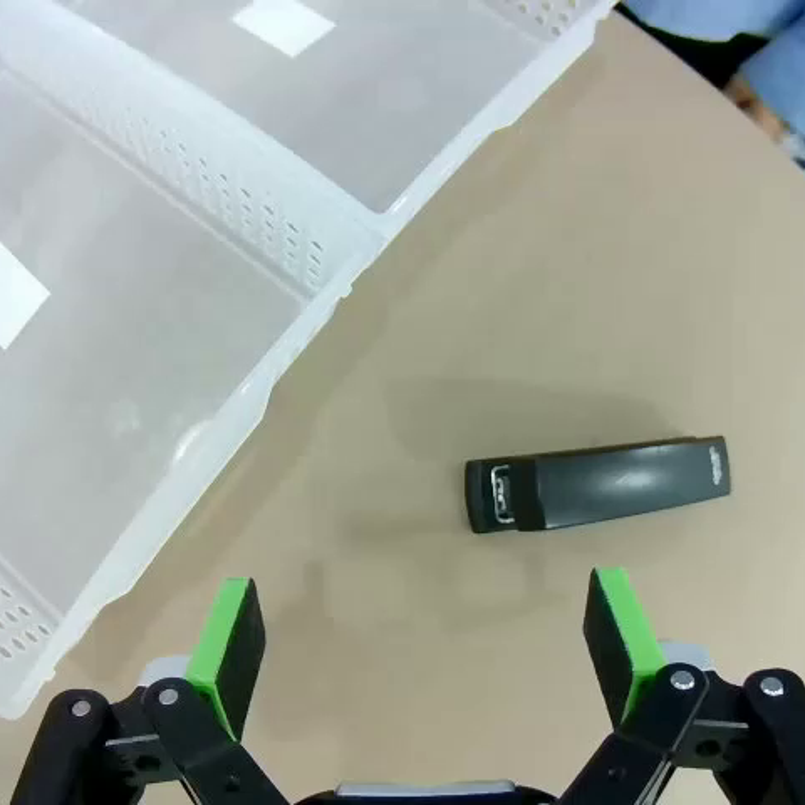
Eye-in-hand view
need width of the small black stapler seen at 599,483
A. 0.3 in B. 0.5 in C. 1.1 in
C. 1.1 in
